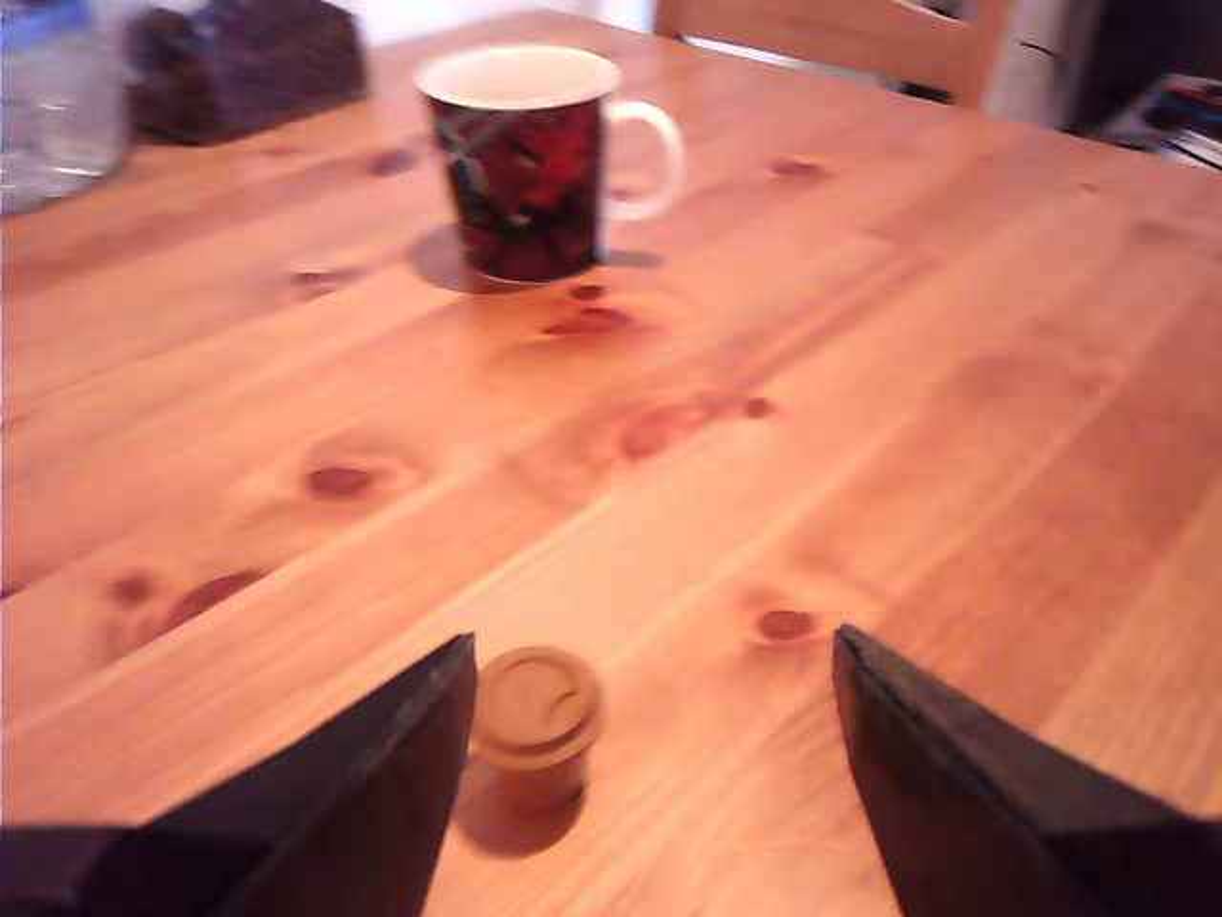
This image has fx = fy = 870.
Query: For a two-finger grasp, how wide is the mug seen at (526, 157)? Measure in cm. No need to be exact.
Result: 10 cm.
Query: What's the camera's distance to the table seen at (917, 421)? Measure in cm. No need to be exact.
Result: 31 cm.
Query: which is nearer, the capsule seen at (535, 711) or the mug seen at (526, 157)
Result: The capsule.
